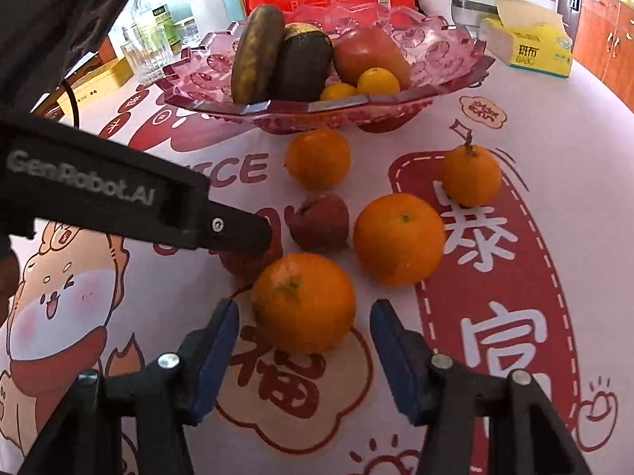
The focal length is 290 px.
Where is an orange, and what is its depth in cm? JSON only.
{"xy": [303, 301], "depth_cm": 10.8}
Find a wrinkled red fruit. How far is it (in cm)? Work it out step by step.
Pixel: (320, 221)
Edge pixels: (290, 234), (349, 215)
Apparent size = √((349 - 290)² + (234 - 215)²) = 62 px
True size ≈ 3.2 cm
Depth = focal length × true size / apparent size = 290 × 3.2 / 62 = 15.0 cm
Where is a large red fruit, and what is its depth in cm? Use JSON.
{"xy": [369, 51], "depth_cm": 18.9}
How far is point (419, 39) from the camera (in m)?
0.233
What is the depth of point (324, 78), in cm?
20.0
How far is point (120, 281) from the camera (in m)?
0.167
